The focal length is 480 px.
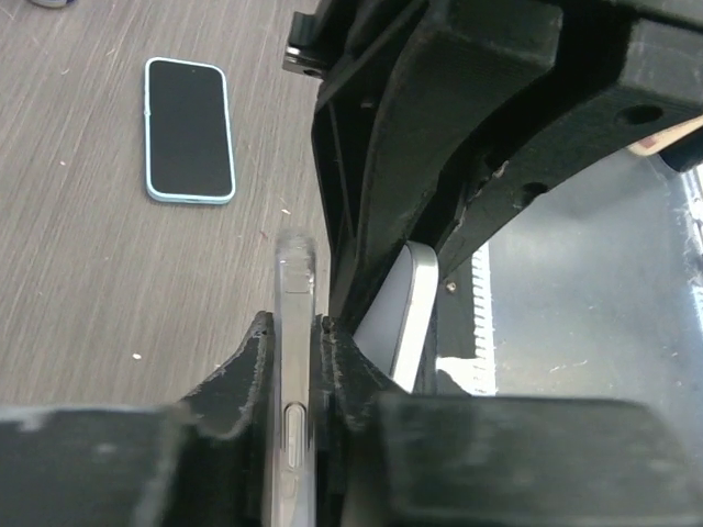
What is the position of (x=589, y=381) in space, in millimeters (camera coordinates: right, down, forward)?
(253, 126, 528)

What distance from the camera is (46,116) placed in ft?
1.248

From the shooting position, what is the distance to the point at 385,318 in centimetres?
13.5

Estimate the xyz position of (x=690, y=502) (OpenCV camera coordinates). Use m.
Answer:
(0.022, 0.015, 0.032)

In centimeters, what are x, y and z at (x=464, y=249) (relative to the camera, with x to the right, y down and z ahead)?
(3.2, -0.4, 13.9)

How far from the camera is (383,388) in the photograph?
8.9 cm

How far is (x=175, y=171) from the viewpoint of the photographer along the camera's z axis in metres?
0.402

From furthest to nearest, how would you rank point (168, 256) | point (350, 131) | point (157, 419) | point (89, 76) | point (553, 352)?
point (553, 352), point (89, 76), point (168, 256), point (350, 131), point (157, 419)

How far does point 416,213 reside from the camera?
127 mm

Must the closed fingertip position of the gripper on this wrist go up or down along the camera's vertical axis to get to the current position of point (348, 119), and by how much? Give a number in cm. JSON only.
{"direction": "up", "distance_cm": 6.1}

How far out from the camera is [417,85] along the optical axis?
90 millimetres

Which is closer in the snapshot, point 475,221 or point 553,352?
point 475,221

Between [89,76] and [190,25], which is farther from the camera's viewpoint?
[190,25]

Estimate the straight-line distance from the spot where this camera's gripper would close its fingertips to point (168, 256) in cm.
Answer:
27.2

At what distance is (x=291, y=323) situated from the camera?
122mm

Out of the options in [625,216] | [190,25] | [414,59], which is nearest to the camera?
[414,59]

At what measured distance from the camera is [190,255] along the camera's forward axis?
39.1 cm

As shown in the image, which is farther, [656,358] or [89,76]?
[656,358]

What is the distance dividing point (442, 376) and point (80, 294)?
1.047 ft

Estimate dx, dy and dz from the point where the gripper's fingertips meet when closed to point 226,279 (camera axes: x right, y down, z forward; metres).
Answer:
(-0.091, -0.005, 0.250)

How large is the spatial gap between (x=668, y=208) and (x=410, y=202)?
2.466ft

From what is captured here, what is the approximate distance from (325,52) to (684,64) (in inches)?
3.63

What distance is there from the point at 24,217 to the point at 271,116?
0.816 feet

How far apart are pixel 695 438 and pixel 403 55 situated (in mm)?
652

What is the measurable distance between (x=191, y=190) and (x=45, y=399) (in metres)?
0.197

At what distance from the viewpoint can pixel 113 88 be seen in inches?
16.43

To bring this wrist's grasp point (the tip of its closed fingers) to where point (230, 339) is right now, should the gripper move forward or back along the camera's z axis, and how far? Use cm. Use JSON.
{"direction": "forward", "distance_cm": 23.1}
